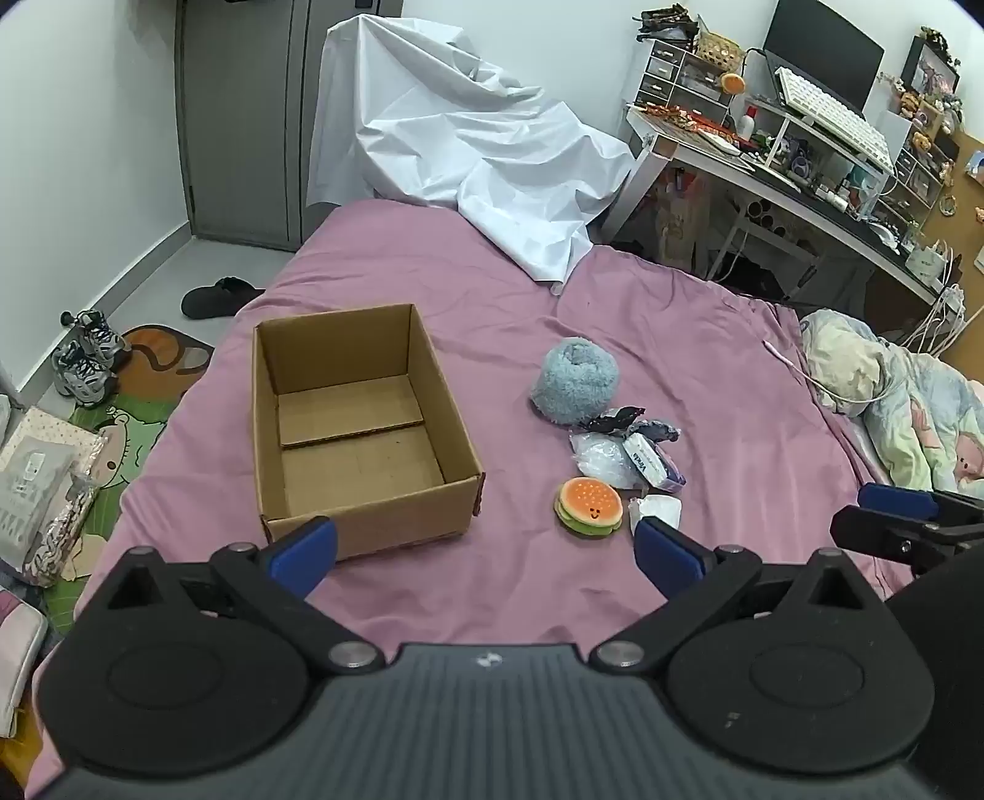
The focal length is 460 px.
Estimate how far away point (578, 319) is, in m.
0.60
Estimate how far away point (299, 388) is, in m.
0.44
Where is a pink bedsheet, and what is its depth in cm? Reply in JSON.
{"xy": [523, 320], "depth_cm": 57.4}
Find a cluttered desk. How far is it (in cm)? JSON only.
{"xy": [799, 160], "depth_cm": 81.6}
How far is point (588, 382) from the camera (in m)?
0.43
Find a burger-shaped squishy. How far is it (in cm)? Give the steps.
Pixel: (587, 505)
Opposite edges: (588, 477), (588, 538)
Size in pixels = 538 - 477 = 61 px
Real size: about 5.4 cm
Distance = focal length * real size / size in pixels = 460 * 5.4 / 61 = 40.7 cm
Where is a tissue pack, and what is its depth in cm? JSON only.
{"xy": [651, 464], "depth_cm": 38.2}
